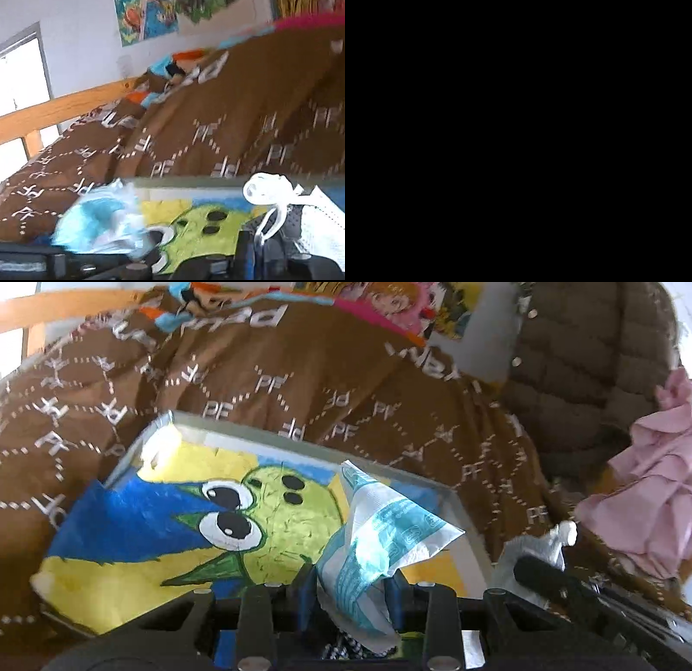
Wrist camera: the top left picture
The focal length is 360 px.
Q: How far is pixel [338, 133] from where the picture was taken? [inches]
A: Around 16.0 inches
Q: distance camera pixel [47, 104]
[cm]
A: Around 79.6 centimetres
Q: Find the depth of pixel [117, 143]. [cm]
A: Around 63.5 centimetres
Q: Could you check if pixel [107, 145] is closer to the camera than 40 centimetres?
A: Nope
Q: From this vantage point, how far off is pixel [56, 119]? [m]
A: Around 0.819 metres
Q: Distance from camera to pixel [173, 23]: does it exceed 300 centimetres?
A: Nope
